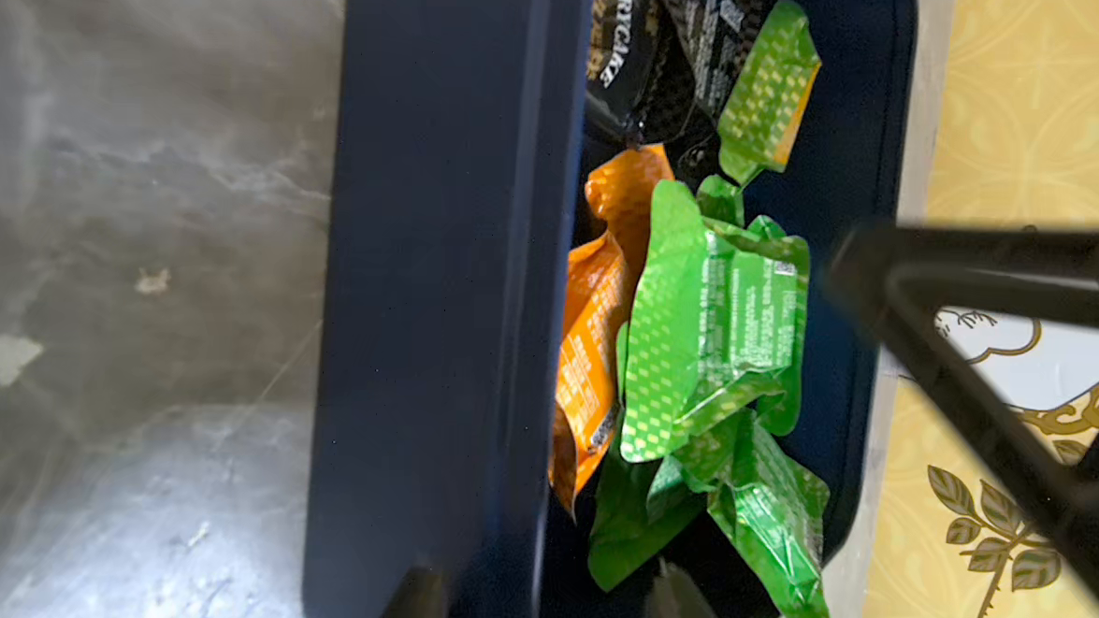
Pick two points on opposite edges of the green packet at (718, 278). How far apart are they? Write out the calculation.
Real size ~ 7.0 cm
Edge pixels: (707, 429), (725, 192)
Apparent size = sqrt((725 - 707)**2 + (429 - 192)**2) = 238 px
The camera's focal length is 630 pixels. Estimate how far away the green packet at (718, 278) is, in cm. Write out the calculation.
Depth = focal length * real size / apparent size = 630 * 7.0 / 238 = 18.5 cm
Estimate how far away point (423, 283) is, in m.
0.102
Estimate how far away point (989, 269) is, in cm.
12.3
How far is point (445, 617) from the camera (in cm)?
9.6
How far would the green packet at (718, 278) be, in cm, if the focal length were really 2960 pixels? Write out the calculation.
Depth = focal length * real size / apparent size = 2960 * 7.0 / 238 = 87.1 cm
